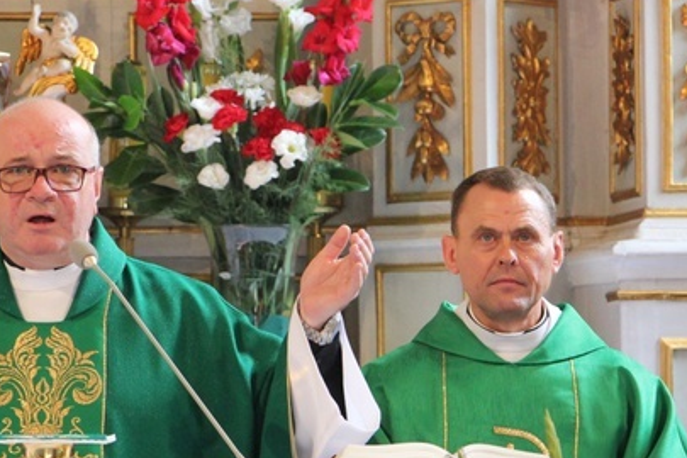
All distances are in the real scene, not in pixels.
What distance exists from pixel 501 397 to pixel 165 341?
3.11 feet

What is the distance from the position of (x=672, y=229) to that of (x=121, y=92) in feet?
5.71

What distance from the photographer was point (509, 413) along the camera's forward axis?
891 centimetres

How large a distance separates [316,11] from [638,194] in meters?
1.38

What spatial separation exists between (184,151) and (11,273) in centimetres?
238

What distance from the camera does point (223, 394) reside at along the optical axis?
8.21 meters

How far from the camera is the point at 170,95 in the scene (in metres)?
11.2

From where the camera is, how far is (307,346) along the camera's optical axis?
7.56 m

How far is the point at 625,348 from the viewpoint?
37.6ft

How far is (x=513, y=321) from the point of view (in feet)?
29.3

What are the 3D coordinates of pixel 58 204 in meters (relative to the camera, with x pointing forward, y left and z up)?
(7.95, 0.59, 0.05)

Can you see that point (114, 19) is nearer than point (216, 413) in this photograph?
No

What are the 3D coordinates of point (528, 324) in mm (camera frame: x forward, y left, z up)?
(8979, -432, -224)

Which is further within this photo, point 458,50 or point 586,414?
point 458,50

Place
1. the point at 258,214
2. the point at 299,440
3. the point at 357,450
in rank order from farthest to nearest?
1. the point at 258,214
2. the point at 299,440
3. the point at 357,450

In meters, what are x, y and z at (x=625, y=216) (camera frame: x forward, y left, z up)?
(11.90, -0.87, 0.04)

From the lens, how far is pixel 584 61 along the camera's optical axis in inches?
484

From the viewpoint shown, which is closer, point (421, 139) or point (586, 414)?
point (586, 414)

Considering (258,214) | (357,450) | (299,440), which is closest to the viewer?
(357,450)

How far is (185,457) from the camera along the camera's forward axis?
816cm

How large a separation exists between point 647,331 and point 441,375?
261 centimetres

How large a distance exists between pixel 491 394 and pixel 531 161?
3.19 metres

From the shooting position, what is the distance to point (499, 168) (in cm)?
885
